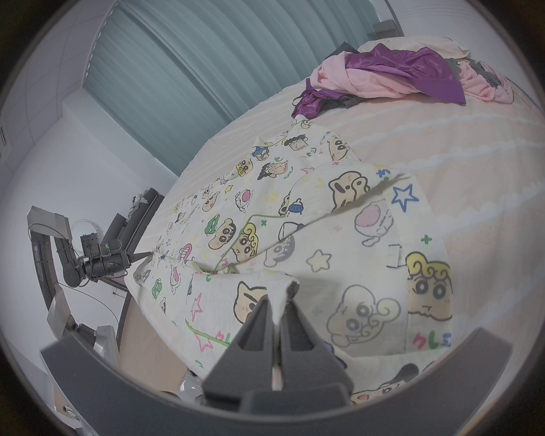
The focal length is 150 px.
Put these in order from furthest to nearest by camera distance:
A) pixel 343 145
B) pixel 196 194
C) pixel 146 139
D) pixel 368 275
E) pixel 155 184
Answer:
pixel 155 184, pixel 146 139, pixel 196 194, pixel 343 145, pixel 368 275

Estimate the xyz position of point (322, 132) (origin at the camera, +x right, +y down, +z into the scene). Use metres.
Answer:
(0.082, -0.141, 0.213)

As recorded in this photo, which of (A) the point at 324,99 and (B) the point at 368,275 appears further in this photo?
(A) the point at 324,99

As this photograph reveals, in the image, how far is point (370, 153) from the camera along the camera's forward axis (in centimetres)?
15.4

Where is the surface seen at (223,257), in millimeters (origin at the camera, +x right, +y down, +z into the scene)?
(-64, 52, 188)

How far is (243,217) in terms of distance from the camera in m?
0.214

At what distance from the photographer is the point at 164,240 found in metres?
0.380

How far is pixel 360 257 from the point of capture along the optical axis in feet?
0.341

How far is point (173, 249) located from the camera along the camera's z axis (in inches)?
11.83

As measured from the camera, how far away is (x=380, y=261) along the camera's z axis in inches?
3.63

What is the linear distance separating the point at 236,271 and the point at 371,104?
0.375m

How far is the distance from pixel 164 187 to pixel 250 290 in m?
2.711

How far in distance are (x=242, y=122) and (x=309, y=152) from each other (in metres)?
0.800

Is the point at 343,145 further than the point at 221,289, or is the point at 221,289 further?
the point at 343,145

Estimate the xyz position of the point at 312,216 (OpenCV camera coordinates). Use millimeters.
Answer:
(41, -2, 146)

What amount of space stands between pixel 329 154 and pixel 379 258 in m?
0.146

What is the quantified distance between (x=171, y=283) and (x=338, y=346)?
10.37 inches

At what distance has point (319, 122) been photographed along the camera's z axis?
27.0 centimetres

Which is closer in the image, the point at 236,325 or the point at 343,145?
the point at 236,325

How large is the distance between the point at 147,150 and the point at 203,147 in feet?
4.961

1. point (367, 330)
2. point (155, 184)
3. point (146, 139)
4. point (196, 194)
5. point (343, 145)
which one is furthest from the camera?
point (155, 184)

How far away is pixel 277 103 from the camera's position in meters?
0.621

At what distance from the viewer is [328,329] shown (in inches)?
3.43
